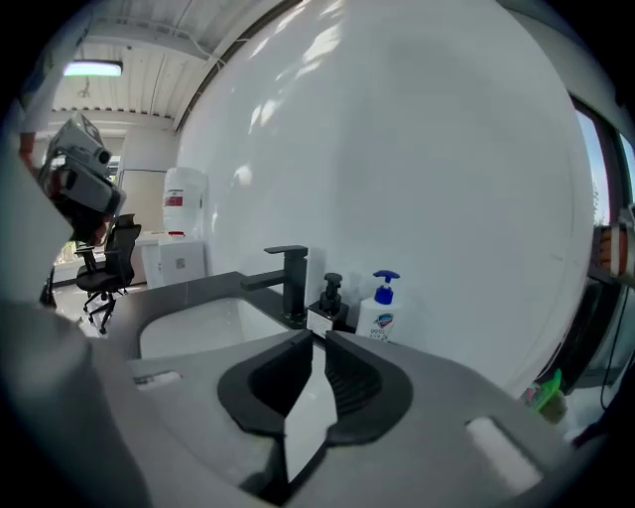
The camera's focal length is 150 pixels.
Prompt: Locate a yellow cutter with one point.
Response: Not visible

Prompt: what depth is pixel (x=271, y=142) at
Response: 42.9 cm

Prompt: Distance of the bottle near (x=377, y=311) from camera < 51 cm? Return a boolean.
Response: True

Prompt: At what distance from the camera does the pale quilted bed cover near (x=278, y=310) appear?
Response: Not in this picture

